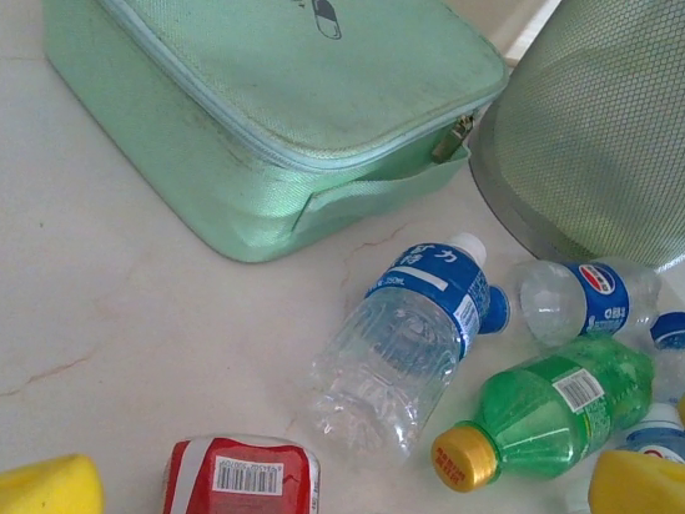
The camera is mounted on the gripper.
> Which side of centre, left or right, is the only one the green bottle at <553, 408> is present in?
Right
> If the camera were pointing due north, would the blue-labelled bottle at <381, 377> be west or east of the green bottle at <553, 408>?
West
